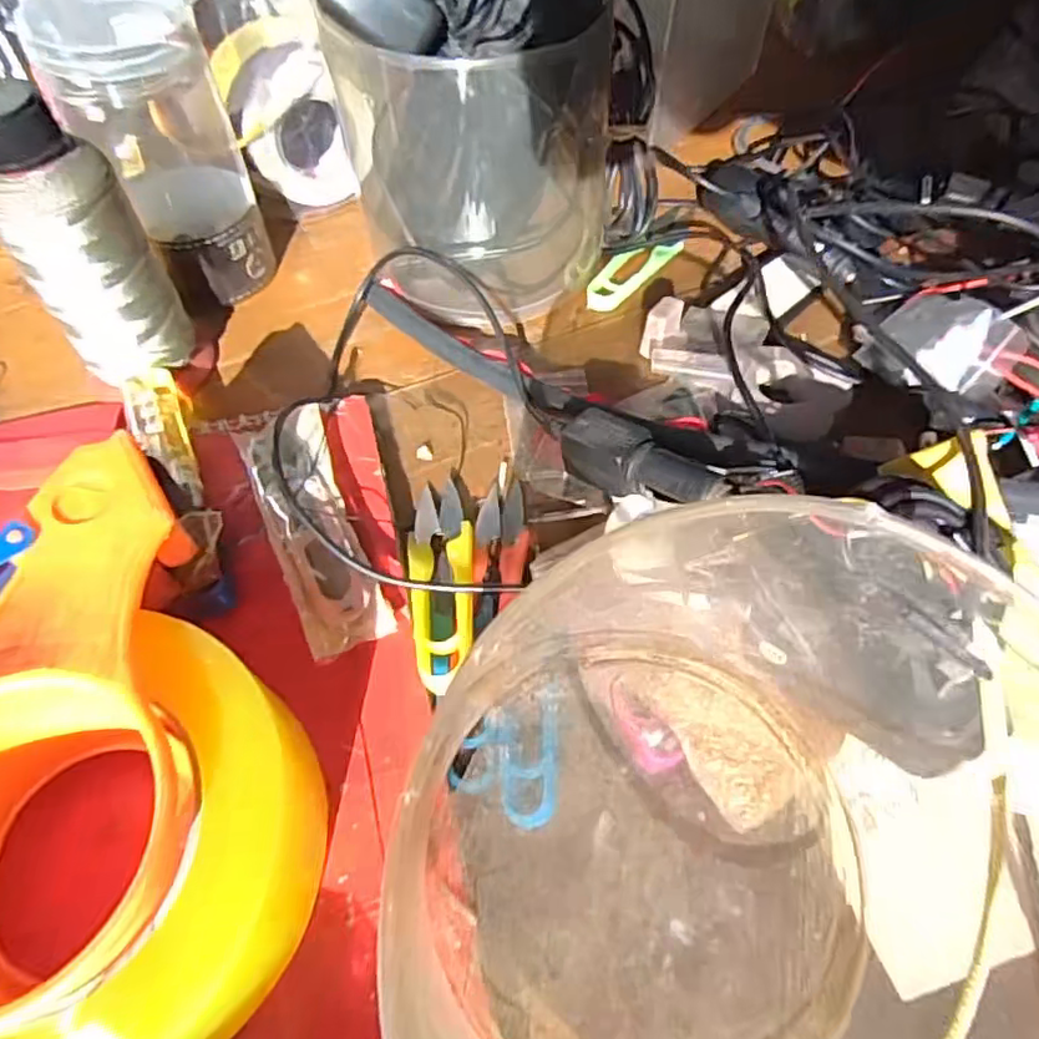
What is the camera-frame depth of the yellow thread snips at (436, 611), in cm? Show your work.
Opposite edges: (428, 483), (435, 698)
Actual size across the view ≈ 8.2 cm
Apparent size = √((435 - 428)² + (698 - 483)²) = 215 px
Focal length ≈ 720 px
Depth = focal length · actual size / apparent size = 720 · 8.2 / 215 = 27.5 cm
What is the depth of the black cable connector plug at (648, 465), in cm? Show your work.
Opposite edges: (579, 412), (723, 495)
Actual size across the view ≈ 6.2 cm
Apparent size = √((723 - 579)² + (495 - 412)²) = 166 px
Depth = focal length · actual size / apparent size = 720 · 6.2 / 166 = 26.9 cm
